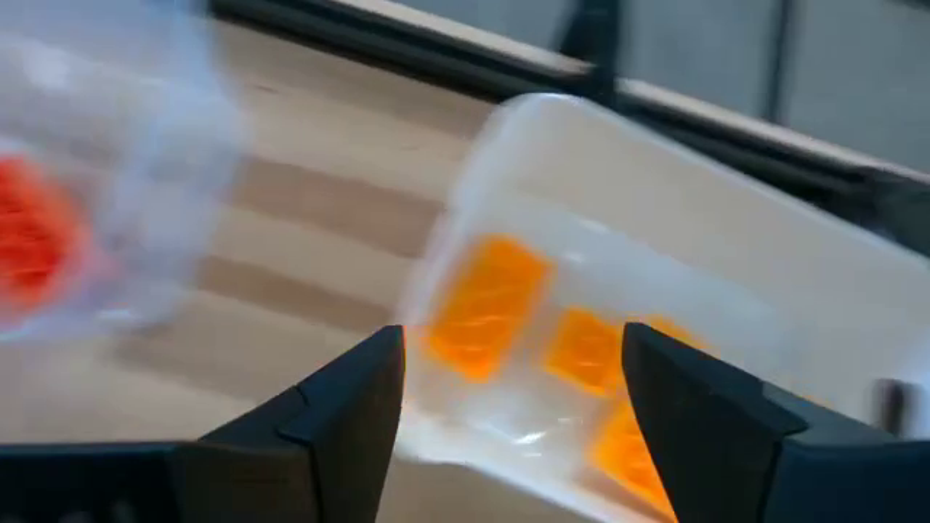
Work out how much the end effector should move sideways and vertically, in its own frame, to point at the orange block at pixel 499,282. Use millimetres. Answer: Go 2 mm to the right and 34 mm down.
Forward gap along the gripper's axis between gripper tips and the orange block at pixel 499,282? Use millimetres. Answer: The orange block at pixel 499,282 is 114 mm ahead.
